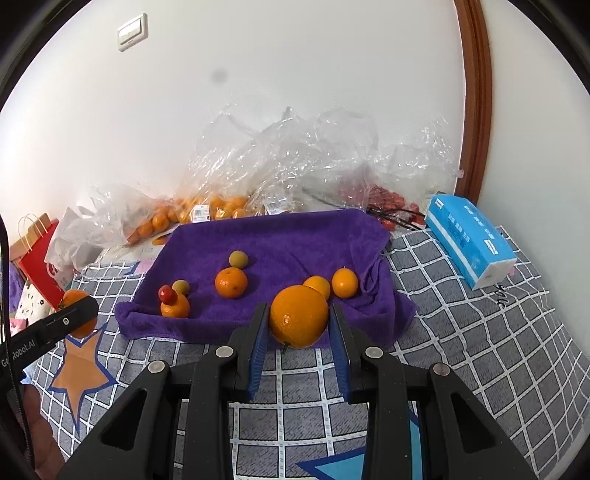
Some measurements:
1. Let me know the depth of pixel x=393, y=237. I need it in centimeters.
34.0 centimeters.
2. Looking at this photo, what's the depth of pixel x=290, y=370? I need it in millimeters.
208 millimeters.
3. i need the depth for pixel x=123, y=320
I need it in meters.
0.221 meters.
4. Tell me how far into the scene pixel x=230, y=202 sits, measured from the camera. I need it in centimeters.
42.3 centimeters.
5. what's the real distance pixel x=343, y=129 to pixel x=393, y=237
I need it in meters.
0.182 meters.
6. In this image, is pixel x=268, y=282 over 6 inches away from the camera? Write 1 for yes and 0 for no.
1
